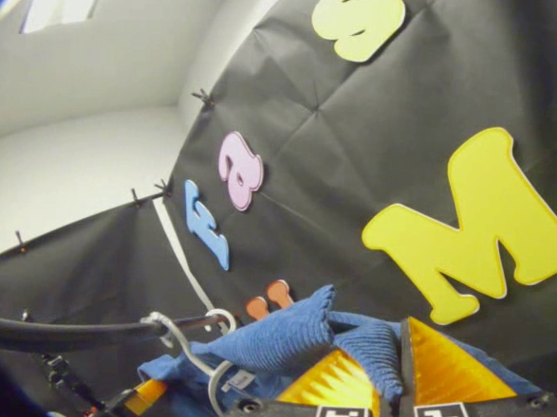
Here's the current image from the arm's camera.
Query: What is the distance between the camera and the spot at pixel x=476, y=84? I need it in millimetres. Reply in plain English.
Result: Looking through the camera, the spot at pixel x=476, y=84 is about 385 mm away.
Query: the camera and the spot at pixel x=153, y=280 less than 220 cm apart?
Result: Yes
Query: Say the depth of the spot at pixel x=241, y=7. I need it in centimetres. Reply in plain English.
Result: The camera sees the spot at pixel x=241, y=7 at a depth of 156.5 cm.
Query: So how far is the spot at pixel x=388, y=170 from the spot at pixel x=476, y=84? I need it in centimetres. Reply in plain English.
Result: The distance from the spot at pixel x=388, y=170 to the spot at pixel x=476, y=84 is 24.5 cm.
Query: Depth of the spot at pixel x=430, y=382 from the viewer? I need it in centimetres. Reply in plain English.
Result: Measured from the camera, the spot at pixel x=430, y=382 is 8.1 cm away.
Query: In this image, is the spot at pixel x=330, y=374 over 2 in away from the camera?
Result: Yes
